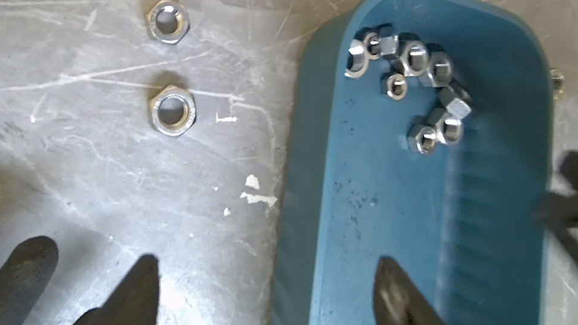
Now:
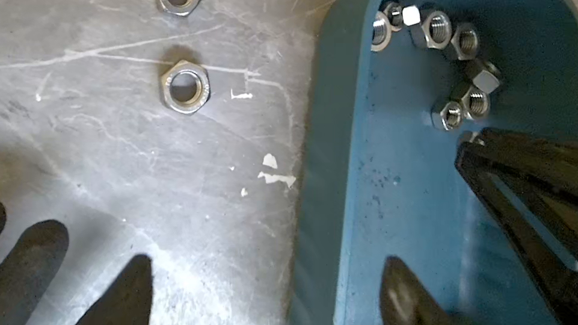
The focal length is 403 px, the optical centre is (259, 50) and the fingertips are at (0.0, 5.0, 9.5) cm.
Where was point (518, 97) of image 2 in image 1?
[488, 123]
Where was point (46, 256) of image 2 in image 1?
[37, 271]
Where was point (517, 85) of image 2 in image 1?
[487, 112]
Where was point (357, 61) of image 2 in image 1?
[333, 88]
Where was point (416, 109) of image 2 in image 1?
[392, 134]
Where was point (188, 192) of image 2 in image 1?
[173, 211]
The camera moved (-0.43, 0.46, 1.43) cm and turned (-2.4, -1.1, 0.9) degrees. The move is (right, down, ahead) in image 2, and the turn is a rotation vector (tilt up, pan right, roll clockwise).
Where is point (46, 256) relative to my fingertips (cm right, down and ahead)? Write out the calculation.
In image 1: (37, 271)
Lens distortion: small
Corrected for the turn = (37, 271) rotated by (2.4, 1.1, -0.9) degrees = (55, 251)
Parallax in x = 55 - 46 = 9 px, too small to triangulate
Estimated depth ≈ 14.6 cm
Right of the camera ≈ -7.7 cm
Down from the camera ≈ 7.0 cm
From the fingertips = (right, down, depth) - fingertips = (-7.7, 7.0, 14.6) - (0.0, 5.0, 9.5) = (-7.7, 2.0, 5.1) cm
Between the fingers? no
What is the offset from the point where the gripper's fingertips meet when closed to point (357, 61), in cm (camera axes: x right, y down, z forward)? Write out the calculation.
In image 1: (333, 88)
Lens distortion: small
Corrected for the turn = (333, 88) rotated by (2.4, 1.1, -0.9) degrees = (341, 70)
Parallax in x = 341 - 357 = -16 px
Pixels from centre = 341 - 259 = 82 px
Depth = (focal length × move right - pixels from centre × move ahead) / parallax = (403 × (-0.43) - 82 × 1.43) / (-16) = (-173.29 - 117.26) / (-16) = -290.55 / (-16) = 18.2 cm
Right of the camera = (x - centre x) × depth / focal length = (357 - 259) × 18.2 / 403 = 4.4 cm
Down from the camera = (y - centre y) × depth / focal length = (61 - 50) × 18.2 / 403 = 0.5 cm
From the fingertips = (right, down, depth) - fingertips = (4.4, 0.5, 18.2) - (0.0, 5.0, 9.5) = (4.4, -4.5, 8.7) cm
Between the fingers? no
